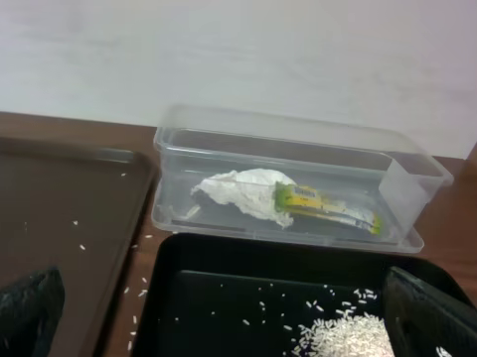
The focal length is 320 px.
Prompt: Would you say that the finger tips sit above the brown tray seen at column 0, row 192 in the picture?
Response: No.

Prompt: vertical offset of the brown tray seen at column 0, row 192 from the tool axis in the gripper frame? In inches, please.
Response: You'd move 4.1in down.

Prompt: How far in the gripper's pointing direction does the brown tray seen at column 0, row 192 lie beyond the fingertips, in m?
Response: About 0.266m along the axis.

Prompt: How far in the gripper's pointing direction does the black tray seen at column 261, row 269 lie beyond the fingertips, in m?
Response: About 0.174m along the axis.

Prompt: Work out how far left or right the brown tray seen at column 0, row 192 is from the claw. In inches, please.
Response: About 10.3in left.

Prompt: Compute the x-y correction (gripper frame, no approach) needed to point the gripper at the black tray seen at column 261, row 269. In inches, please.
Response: Shift 1.6in right and 5.5in down.

